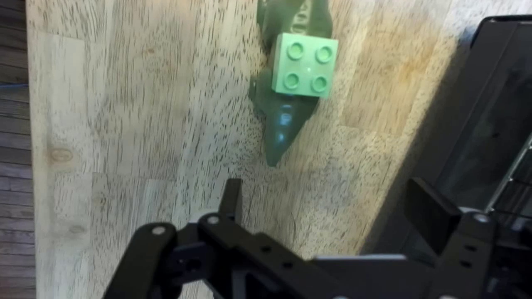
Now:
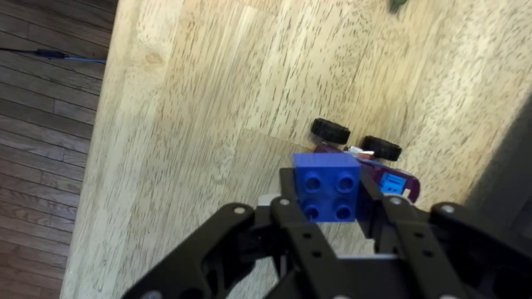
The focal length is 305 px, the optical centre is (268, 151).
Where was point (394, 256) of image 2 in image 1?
on the gripper
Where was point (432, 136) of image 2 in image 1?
[318, 237]
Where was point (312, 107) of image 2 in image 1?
hidden
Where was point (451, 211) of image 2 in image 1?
on the gripper
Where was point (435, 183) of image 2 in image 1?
hidden
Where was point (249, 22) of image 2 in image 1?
[153, 190]
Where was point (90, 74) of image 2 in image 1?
[18, 99]
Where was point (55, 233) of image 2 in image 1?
[20, 258]
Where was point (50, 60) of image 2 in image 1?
out of view
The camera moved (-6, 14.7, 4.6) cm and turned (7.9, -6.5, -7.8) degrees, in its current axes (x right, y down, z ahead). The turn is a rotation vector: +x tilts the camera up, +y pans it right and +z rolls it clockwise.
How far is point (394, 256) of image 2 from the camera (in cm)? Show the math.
In image 1: it moves with the camera, so can't triangulate
Depth ≈ 9.8 cm
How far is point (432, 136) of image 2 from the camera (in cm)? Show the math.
In image 1: (318, 237)
Lens distortion: small
Corrected for the turn = (318, 237) rotated by (-7.9, 6.5, 7.8) degrees = (342, 296)
Disparity in y = 296 - 136 = 160 px
Pixels from centre = 296 - 151 = 145 px
Depth = (focal length · move down - pixels from centre · move ahead) / disparity = (305 · 14.7 - 145 · 4.6) / 160 = (4483.5 - 667) / 160 = 3816.5 / 160 = 23.9 cm
